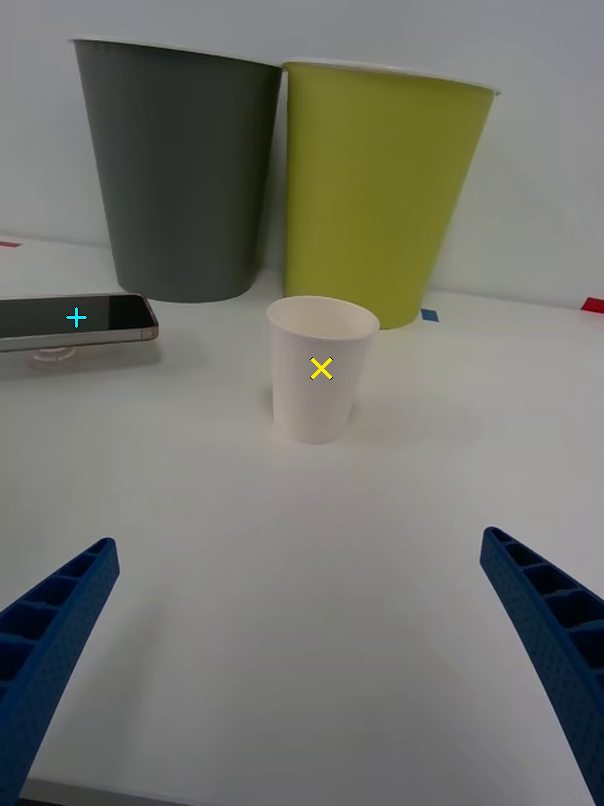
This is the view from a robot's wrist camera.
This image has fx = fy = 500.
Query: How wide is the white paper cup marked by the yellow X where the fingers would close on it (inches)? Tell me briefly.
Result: Around 2.3 inches across.
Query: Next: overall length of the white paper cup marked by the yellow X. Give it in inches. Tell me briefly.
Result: Looks like 3.9 inches.
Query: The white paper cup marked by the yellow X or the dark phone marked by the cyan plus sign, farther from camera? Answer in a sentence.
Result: The dark phone lies farther out.
